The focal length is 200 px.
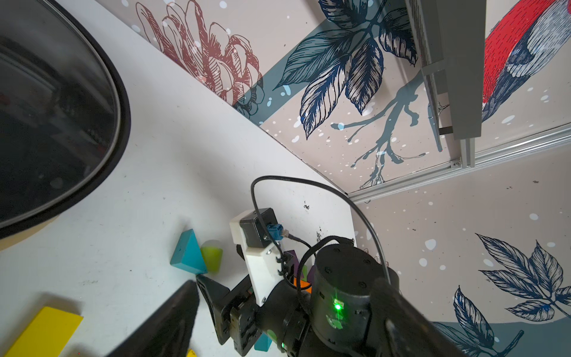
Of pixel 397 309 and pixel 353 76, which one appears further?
pixel 353 76

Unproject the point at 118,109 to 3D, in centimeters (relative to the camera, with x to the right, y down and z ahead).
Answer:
(-12.7, -4.7, 15.4)

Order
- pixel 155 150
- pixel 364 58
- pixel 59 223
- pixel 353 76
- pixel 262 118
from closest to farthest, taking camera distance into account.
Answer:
pixel 59 223 → pixel 155 150 → pixel 364 58 → pixel 353 76 → pixel 262 118

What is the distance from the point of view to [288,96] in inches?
18.93

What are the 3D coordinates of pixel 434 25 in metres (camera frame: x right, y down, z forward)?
(0.156, -0.146, 0.208)

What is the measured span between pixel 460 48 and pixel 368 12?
0.189 metres

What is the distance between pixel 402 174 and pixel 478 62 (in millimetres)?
616

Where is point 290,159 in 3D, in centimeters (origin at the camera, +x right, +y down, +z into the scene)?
(1.8, -4.3, 58.5)

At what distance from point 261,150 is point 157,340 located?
434 mm

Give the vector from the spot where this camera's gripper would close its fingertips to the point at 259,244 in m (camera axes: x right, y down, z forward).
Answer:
(-0.025, 0.016, 0.109)

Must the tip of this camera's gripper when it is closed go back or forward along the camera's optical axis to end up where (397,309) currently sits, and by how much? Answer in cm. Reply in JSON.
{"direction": "back", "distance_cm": 2.1}

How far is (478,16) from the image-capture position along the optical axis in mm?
193

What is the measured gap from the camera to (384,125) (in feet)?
1.872

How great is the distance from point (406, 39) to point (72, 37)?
1.581ft

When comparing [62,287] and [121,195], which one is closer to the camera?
[62,287]

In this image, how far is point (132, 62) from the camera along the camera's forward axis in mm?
302

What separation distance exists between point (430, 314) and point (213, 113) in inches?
31.59

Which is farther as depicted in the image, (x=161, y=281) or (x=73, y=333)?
(x=161, y=281)

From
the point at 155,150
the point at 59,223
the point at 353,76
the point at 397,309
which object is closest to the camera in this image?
the point at 397,309

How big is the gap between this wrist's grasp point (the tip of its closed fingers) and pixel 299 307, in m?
0.146

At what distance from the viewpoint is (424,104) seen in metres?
0.514

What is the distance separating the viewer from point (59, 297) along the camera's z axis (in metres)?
0.180

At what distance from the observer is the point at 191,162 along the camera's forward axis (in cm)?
32.8

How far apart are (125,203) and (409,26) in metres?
0.524

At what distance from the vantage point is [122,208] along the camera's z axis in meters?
0.236

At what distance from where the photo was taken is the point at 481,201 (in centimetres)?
62.5

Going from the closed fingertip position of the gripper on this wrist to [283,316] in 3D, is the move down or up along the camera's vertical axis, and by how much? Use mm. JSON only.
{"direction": "down", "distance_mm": 88}
